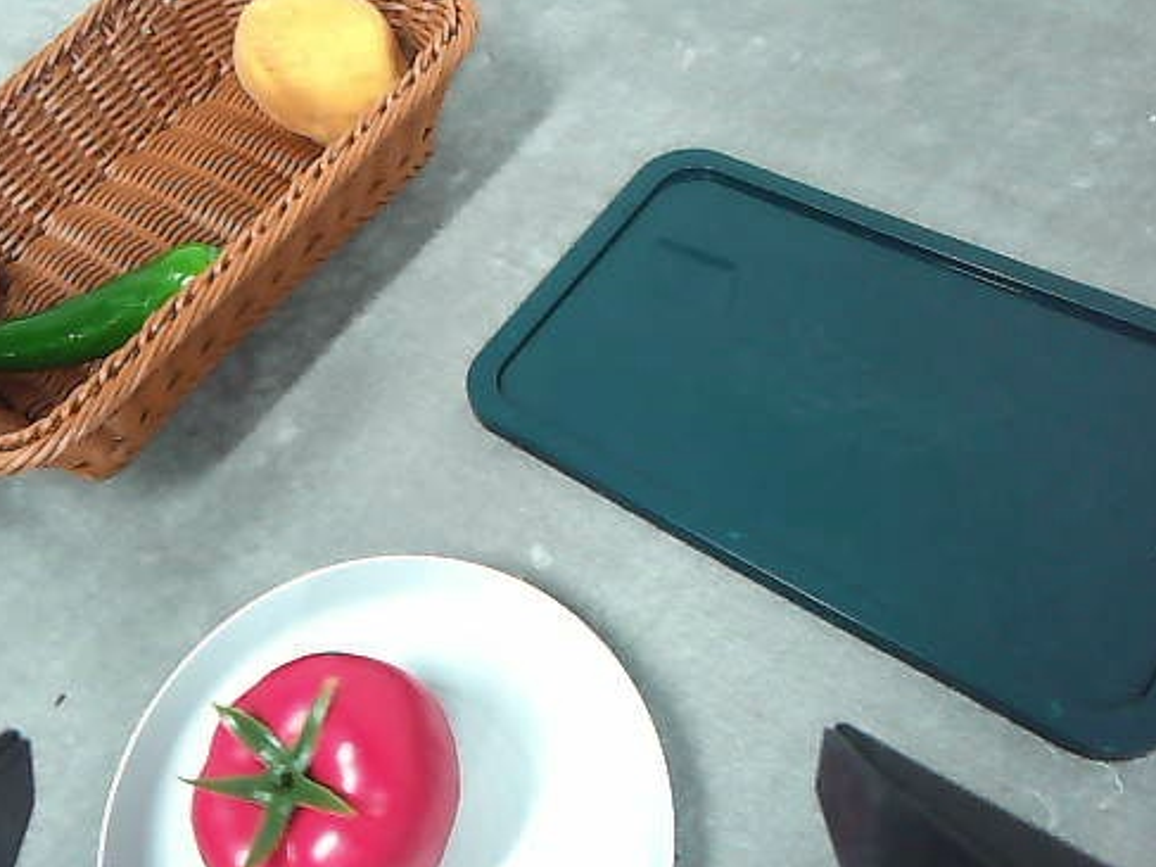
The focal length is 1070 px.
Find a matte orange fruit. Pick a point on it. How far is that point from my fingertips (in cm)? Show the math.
Where the fingertips would meet: pixel (433, 762), depth: about 12.3 cm
Matte orange fruit: pixel (316, 60), depth: about 46.1 cm
Forward = object depth - fingertip depth = 46.1 - 12.3 = 33.8 cm
Right of the fingertips: about -4.7 cm
Down from the fingertips: about -22.1 cm
Distance = sqrt(forward^2 + right^2 + down^2) = sqrt(33.8^2 + (-4.7)^2 + (-22.1)^2) = 40.7 cm
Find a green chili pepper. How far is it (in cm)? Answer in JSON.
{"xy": [36, 328], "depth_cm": 45.6}
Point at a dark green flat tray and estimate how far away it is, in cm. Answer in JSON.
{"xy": [884, 438], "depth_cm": 38.2}
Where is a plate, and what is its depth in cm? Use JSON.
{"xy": [561, 865], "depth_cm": 33.0}
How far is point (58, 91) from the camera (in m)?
0.517
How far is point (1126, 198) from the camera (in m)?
0.415
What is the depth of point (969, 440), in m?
0.375
